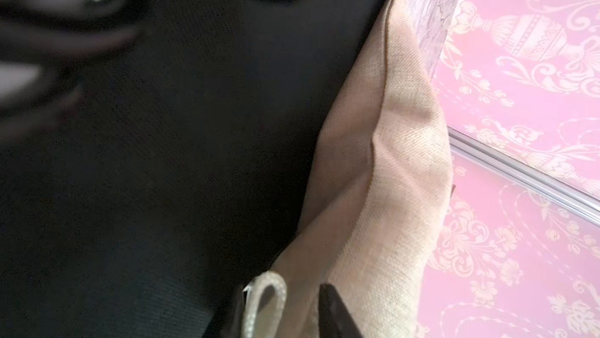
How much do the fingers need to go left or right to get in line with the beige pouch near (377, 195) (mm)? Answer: Right: 46 mm
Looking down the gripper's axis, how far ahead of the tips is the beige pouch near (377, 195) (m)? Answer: Approx. 0.05 m
